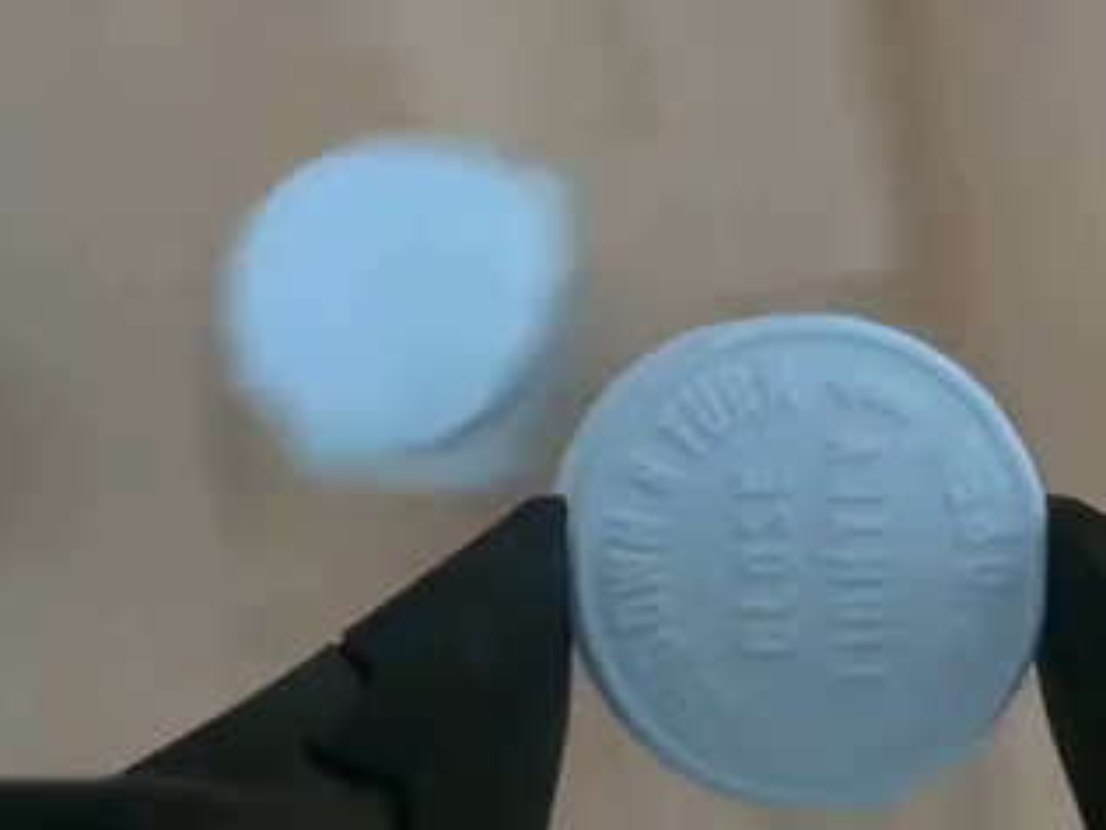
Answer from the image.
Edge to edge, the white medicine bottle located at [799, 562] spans 4.0 cm.
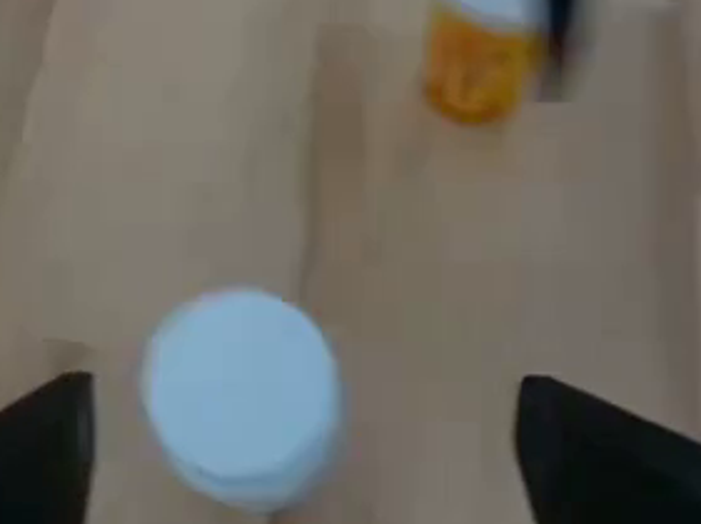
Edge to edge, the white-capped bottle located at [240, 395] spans 4.3 cm.
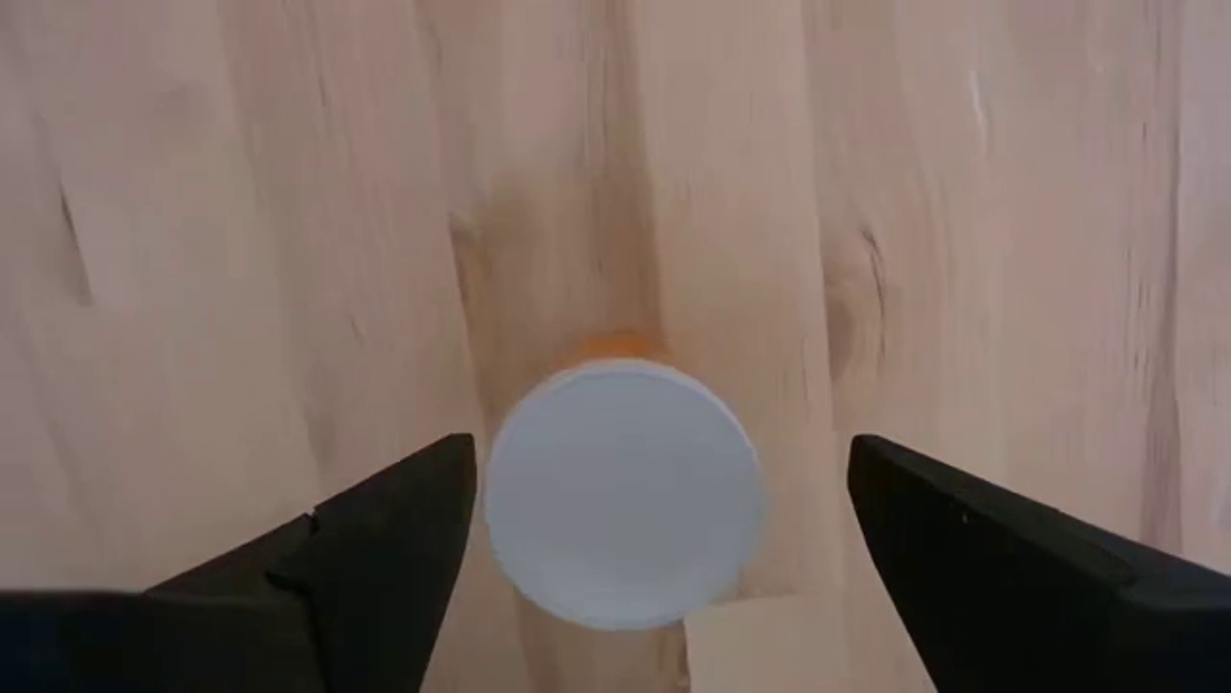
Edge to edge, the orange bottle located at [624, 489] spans 4.4 cm.
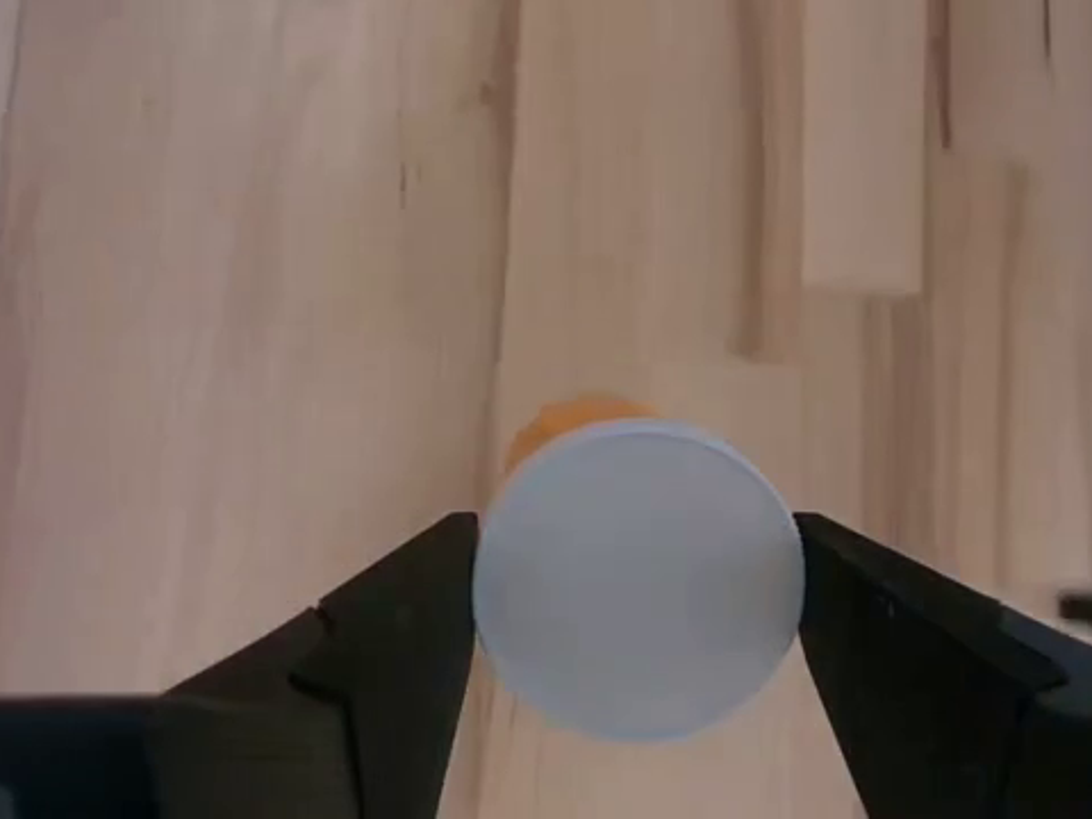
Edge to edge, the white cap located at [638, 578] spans 4.4 cm.
